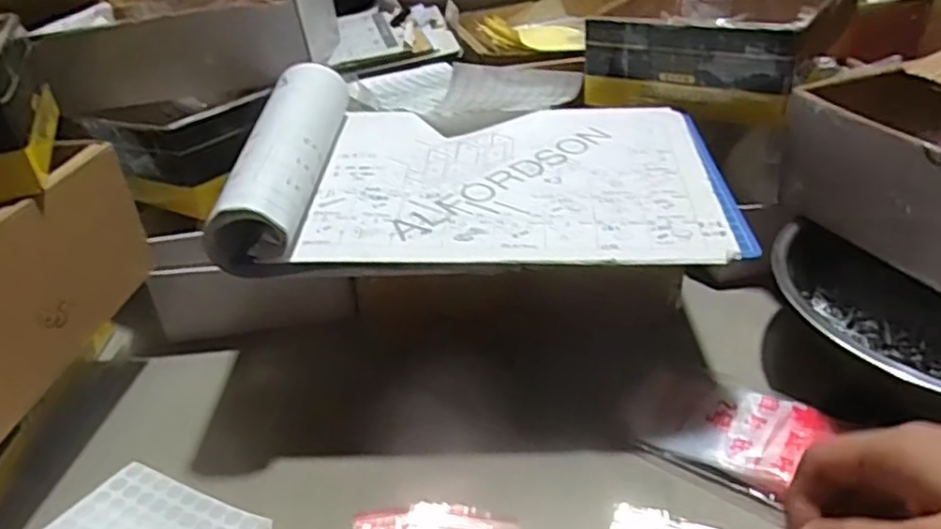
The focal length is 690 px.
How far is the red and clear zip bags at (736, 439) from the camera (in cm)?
42.1
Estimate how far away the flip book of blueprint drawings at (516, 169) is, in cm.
47.3
